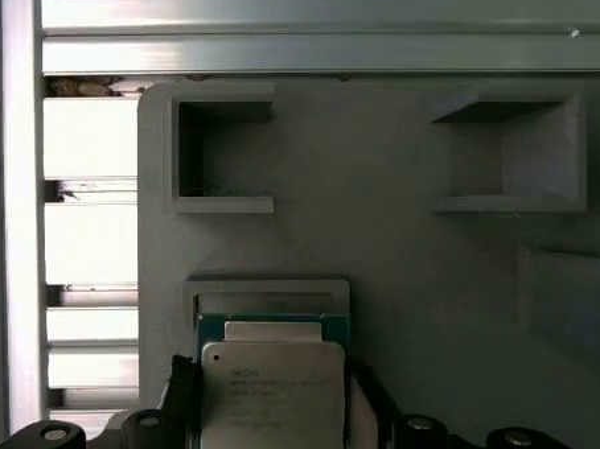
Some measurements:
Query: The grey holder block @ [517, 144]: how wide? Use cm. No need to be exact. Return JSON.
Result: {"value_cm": 5}
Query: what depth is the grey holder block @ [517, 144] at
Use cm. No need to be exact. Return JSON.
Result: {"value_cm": 18}
